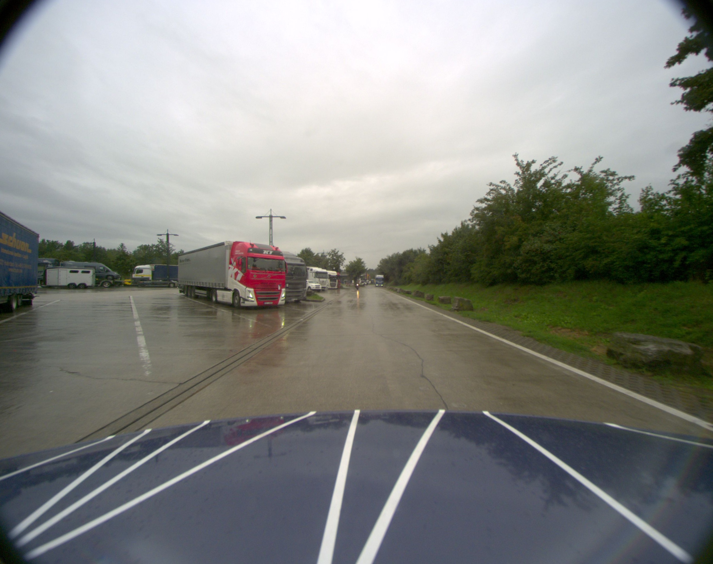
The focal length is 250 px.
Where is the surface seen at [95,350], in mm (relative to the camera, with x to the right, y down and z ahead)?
(-6454, 1607, 6161)

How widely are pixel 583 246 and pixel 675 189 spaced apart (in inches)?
105

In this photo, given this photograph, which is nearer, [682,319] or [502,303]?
[682,319]

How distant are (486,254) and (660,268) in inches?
361

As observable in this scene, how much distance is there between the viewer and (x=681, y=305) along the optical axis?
251 inches

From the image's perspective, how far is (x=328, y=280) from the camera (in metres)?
42.7

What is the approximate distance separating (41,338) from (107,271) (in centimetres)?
3961

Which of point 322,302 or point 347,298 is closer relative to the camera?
point 322,302

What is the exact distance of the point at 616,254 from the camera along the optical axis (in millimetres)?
8406

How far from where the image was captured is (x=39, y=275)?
13.7m

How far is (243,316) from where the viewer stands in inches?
535

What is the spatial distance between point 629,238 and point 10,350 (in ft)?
56.4

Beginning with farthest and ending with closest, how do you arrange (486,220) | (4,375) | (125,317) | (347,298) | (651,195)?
(347,298) → (486,220) → (125,317) → (651,195) → (4,375)

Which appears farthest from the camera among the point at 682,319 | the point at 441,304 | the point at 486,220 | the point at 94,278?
the point at 94,278

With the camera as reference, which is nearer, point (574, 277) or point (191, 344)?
point (191, 344)

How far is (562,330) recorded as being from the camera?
26.2 ft

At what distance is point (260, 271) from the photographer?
45.6ft

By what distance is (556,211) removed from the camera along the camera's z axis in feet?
47.2

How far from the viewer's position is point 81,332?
8039mm

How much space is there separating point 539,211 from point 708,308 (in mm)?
9427

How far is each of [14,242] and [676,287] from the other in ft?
78.3

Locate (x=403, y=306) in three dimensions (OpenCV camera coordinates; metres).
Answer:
(2.83, 1.36, 15.39)

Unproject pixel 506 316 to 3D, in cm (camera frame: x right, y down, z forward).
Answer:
(654, 139, 1104)
